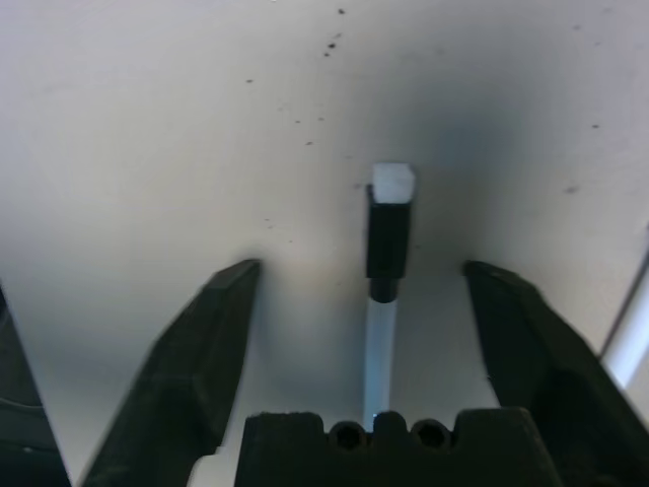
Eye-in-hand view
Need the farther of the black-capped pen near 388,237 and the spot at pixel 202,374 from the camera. black-capped pen near 388,237
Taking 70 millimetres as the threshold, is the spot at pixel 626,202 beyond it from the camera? yep
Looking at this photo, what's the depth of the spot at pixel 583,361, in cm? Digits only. 7.6
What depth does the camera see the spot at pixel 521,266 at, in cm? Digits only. 12.1
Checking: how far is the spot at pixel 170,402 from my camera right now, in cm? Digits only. 7.2
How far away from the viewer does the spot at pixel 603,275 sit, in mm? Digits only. 121
